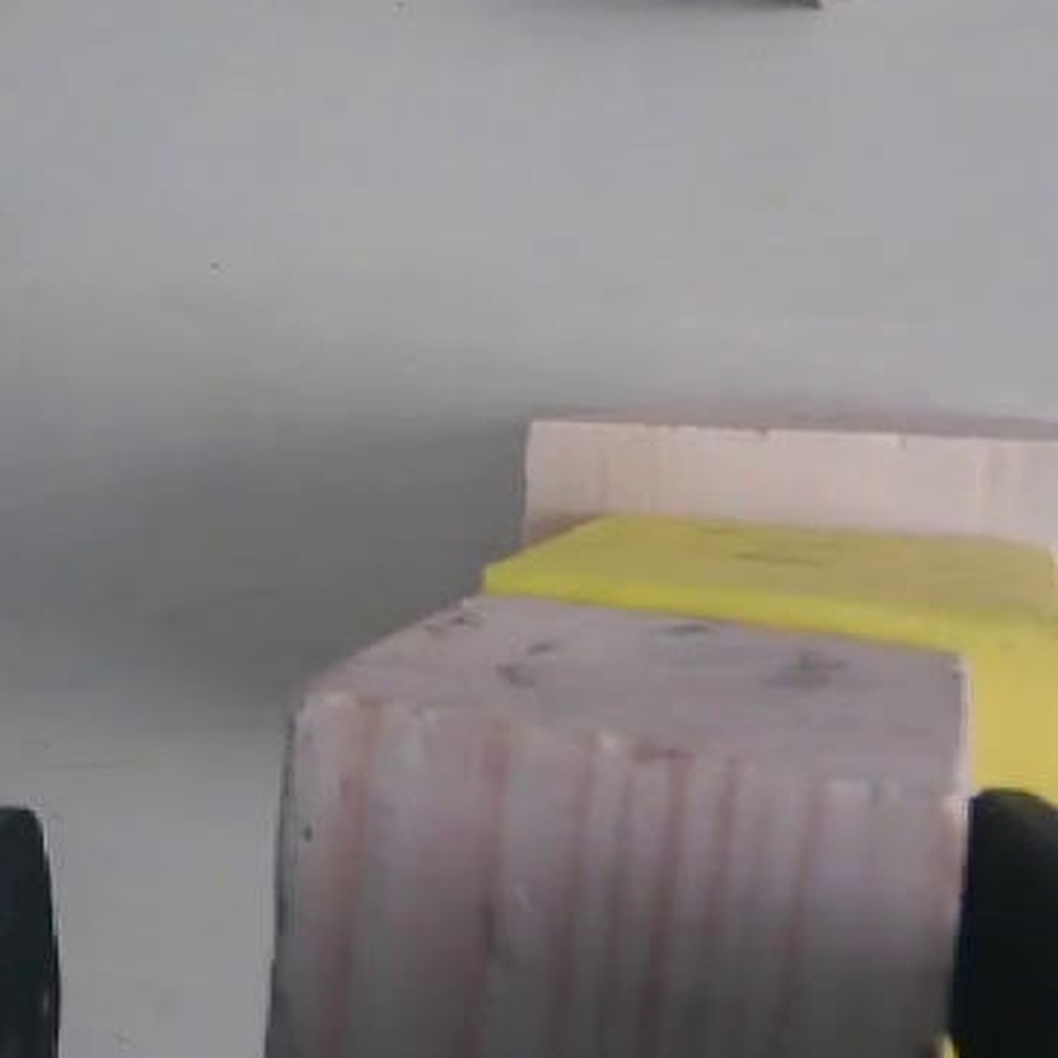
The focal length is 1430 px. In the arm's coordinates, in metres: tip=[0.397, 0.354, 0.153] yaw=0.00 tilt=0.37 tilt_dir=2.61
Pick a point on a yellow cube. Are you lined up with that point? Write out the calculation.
Yellow cube: pixel (983, 598)
Where the gripper would land: (500, 907)
Gap right in the image: about 0.038 m
Gap up in the image: about 0.020 m
Image right, in the arm's axes = (cos(yaw), sin(yaw)) = (cos(0.00), sin(0.00)) = (1.000, 0.000)
Image up, in the arm's axes = (-sin(yaw), cos(yaw)) = (0.000, 1.000)
Move = gap right * image right + gap up * image up = 0.038 * (1.000, 0.000) + 0.020 * (0.000, 1.000) = (0.038, 0.020) m
Goal = tip + move = (0.397, 0.354) + (0.038, 0.020) = (0.435, 0.374) m
Distance to move = sqrt(0.038^2 + 0.020^2) = 0.043 m
Lined up (within 0.02 m)? 0.043 >= 0.02, so no
